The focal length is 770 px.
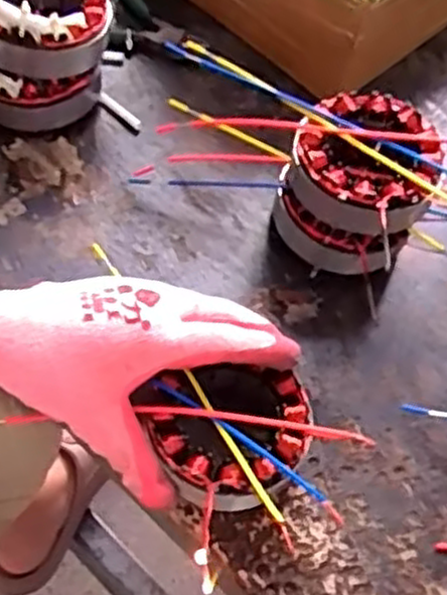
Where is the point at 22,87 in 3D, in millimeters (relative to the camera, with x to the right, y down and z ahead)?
(-128, -132, 495)

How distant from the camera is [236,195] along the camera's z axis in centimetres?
52.3

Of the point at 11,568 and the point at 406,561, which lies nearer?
the point at 406,561

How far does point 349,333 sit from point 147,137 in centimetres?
19.8

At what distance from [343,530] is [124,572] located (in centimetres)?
42.4

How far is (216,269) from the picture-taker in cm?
49.2

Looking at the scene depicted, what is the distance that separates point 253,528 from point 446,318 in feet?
0.61

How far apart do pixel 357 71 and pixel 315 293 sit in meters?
0.18

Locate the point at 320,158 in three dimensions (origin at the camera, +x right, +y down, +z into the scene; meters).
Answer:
(0.055, -0.078, 0.451)

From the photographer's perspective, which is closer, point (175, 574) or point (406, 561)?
point (406, 561)

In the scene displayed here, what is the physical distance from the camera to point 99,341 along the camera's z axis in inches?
14.10

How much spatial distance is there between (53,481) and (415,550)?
40.1cm

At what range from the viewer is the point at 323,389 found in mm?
451

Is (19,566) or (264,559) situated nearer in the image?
(264,559)

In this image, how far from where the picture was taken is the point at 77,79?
500mm

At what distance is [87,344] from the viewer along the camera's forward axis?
1.172ft

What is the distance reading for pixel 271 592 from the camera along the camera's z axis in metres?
0.39

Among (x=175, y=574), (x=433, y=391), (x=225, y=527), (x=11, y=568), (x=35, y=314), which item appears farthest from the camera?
(x=175, y=574)

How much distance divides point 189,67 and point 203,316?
0.26 metres

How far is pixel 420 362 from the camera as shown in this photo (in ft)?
1.54

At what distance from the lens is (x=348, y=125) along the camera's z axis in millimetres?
459

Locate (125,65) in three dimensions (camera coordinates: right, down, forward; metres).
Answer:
(-0.072, -0.167, 0.574)

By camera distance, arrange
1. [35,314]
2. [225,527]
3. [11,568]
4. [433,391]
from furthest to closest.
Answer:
1. [11,568]
2. [433,391]
3. [225,527]
4. [35,314]
